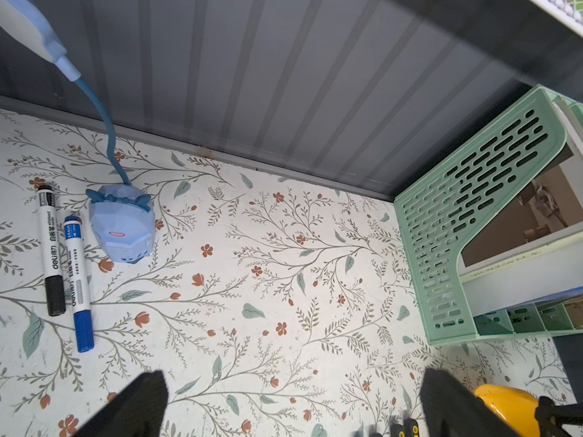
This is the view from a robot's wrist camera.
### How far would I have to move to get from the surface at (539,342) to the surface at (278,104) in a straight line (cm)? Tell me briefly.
approx 64.4 cm

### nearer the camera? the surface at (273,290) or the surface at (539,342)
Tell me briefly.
The surface at (273,290) is nearer.

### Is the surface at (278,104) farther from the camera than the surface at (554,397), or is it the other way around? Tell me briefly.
The surface at (554,397), I'd say.

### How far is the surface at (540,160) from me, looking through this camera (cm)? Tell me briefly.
33.9 cm from the camera.

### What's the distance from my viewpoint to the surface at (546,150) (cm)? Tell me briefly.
Around 33.6 cm.

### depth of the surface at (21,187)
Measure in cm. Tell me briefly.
I'd estimate 33.0 cm.

